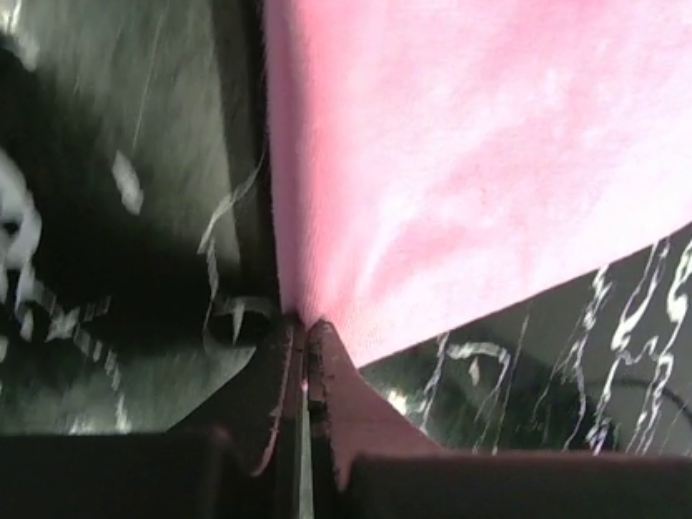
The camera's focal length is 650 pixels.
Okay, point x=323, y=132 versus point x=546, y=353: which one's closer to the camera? point x=323, y=132
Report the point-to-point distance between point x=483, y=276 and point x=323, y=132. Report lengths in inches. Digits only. 2.6
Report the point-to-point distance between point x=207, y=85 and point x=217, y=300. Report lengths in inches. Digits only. 1.8
